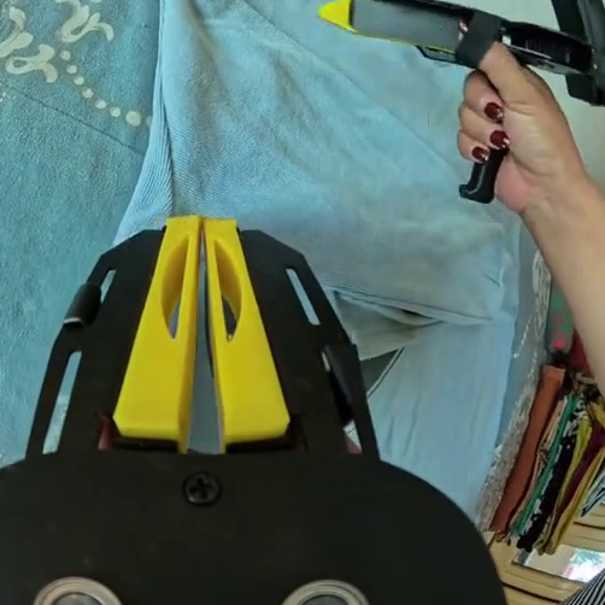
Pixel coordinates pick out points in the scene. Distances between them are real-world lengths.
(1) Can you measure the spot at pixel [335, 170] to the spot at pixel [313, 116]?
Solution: 7.7 cm
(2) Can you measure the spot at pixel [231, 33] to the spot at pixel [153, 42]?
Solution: 10.0 cm
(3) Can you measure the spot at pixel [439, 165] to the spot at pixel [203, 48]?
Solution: 46.6 cm
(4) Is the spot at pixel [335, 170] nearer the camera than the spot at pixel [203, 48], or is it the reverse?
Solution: the spot at pixel [203, 48]
